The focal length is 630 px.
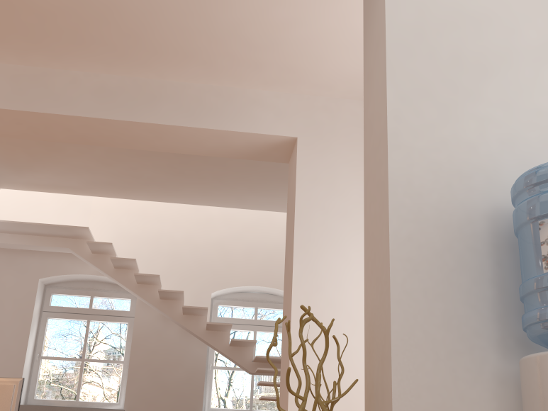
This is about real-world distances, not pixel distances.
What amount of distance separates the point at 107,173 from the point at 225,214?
2.41 metres

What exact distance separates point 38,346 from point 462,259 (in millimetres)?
7415

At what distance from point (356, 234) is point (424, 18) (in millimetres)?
2470

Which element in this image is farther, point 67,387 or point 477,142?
point 67,387

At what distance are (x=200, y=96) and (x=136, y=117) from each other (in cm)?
54

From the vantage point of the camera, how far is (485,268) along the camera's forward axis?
7.28 feet

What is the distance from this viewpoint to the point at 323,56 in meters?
4.74

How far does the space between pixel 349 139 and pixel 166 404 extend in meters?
4.62

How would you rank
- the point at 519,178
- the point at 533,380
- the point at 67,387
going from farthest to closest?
the point at 67,387, the point at 519,178, the point at 533,380

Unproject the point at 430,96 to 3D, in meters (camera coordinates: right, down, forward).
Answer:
(0.61, -0.42, 2.45)

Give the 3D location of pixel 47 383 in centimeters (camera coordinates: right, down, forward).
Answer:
(-358, 282, 984)

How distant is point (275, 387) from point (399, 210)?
0.76m

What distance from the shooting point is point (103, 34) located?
4.61 meters

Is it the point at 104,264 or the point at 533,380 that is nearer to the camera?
the point at 533,380

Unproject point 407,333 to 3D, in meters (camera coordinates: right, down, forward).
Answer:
(0.45, 0.43, 2.10)

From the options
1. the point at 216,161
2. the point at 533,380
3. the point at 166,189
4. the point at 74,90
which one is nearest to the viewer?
the point at 533,380

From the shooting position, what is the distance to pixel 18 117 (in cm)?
499

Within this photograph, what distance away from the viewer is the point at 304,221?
484 centimetres

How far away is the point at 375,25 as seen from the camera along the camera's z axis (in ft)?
8.94

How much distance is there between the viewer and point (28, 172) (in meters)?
6.99

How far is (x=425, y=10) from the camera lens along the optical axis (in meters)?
2.60

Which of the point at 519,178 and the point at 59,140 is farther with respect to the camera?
the point at 59,140

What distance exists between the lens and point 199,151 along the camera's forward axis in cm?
541
